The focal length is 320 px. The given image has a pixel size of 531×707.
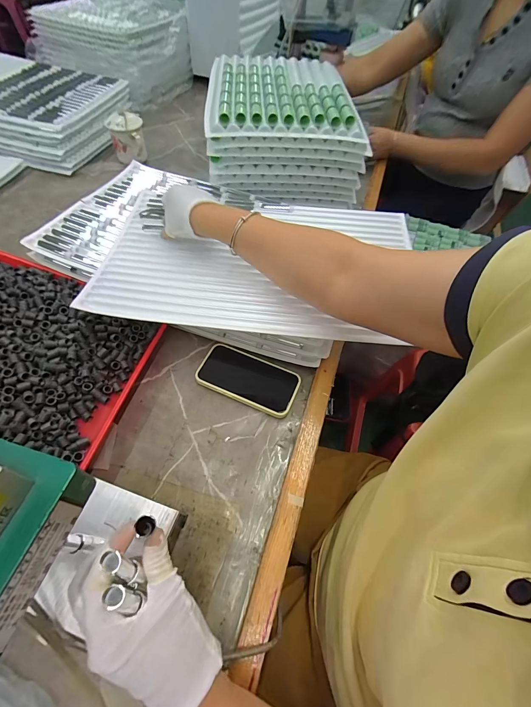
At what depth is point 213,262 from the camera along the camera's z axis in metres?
0.50

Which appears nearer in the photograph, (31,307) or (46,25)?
(31,307)

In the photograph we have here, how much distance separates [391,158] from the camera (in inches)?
34.40

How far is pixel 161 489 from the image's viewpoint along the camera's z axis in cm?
39.9

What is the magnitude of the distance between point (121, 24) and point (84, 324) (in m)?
1.00

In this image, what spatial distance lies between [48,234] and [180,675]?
0.59 meters

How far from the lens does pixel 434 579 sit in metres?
0.20

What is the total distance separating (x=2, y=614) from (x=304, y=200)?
752mm

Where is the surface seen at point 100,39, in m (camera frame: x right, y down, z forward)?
(-0.460, -0.878, 0.886)

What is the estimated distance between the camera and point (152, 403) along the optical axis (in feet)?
1.52

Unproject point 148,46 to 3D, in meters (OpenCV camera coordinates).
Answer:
(-0.337, -0.884, 0.913)

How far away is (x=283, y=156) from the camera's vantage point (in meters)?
0.62

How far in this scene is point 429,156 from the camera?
0.84 m

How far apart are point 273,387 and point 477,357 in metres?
0.36

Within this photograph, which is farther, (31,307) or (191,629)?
(31,307)

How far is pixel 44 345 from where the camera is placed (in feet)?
1.46

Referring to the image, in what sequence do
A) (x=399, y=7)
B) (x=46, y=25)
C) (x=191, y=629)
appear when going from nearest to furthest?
(x=191, y=629)
(x=46, y=25)
(x=399, y=7)

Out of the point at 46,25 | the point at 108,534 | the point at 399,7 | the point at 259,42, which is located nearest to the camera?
the point at 108,534

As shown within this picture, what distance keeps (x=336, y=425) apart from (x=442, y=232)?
0.66m

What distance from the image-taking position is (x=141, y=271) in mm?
474

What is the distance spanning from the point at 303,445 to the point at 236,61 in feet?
2.98

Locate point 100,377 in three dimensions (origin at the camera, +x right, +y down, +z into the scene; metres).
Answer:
(-0.234, 0.035, 0.450)

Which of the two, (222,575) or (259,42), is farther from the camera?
(259,42)
